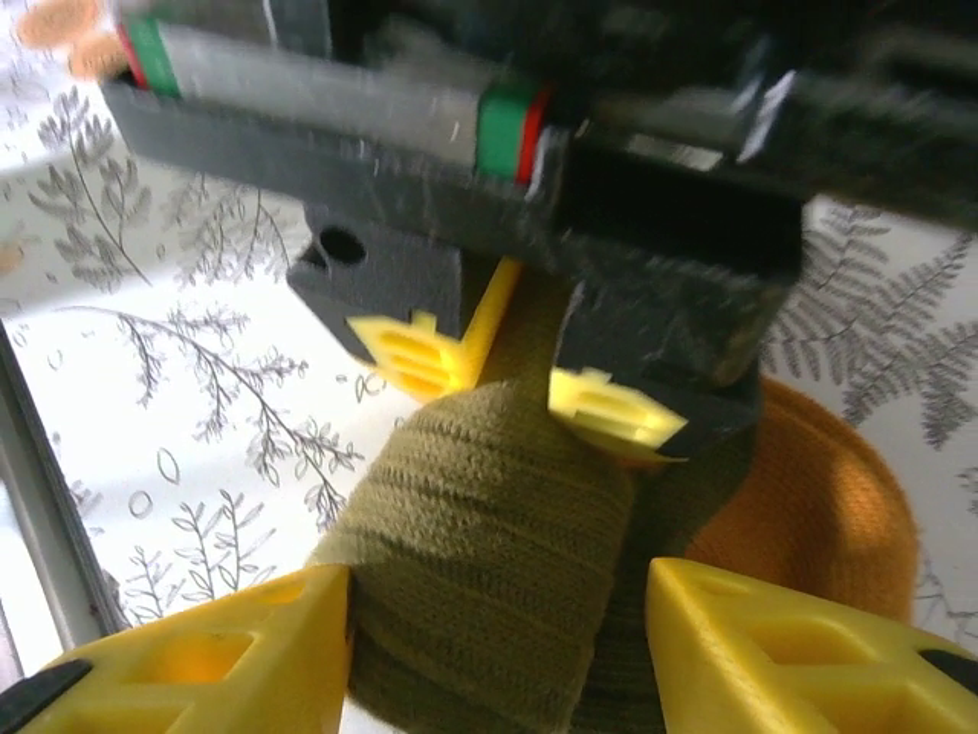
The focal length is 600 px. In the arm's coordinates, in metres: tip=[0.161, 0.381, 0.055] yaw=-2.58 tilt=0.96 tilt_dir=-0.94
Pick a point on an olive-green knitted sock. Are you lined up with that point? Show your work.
Olive-green knitted sock: pixel (480, 531)
Where the gripper would land if lowered vertically: (501, 594)
Gap right in the image ≈ -0.003 m
Gap up in the image ≈ 0.008 m
Image right, in the arm's axes = (cos(yaw), sin(yaw)) = (cos(-2.58), sin(-2.58)) = (-0.846, -0.533)
Image up, in the arm's axes = (-sin(yaw), cos(yaw)) = (0.533, -0.846)
Move = gap right × image right + gap up × image up = -0.003 × (-0.846, -0.533) + 0.008 × (0.533, -0.846) = (0.007, -0.005) m
Target = tip + move = (0.161, 0.381) + (0.007, -0.005) = (0.168, 0.376) m
Distance to move = √(0.007² + (-0.005)²) = 0.009 m
Lined up (within 0.02 m)? 0.009 < 0.02, so yes
